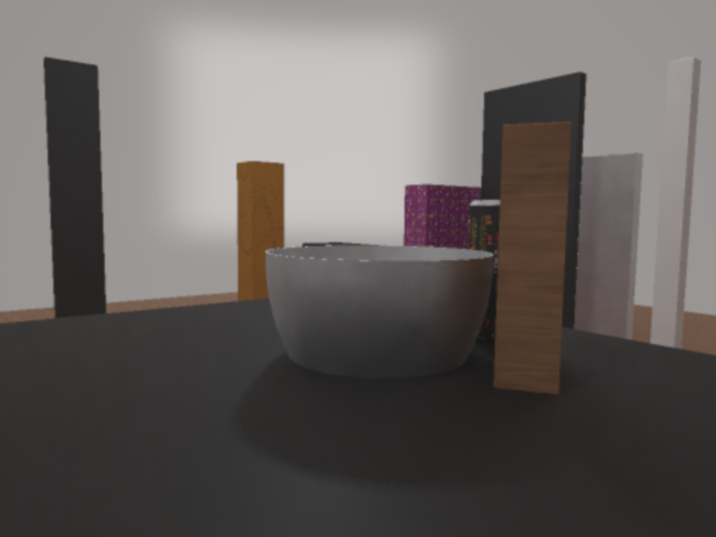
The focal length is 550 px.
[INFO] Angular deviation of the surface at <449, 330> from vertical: 15 degrees
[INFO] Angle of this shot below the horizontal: 6 degrees
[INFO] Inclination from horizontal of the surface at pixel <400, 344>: 73 degrees
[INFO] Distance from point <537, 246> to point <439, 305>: 78 millimetres
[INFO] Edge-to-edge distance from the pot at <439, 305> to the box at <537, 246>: 10 millimetres
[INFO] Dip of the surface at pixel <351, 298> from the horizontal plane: 84 degrees
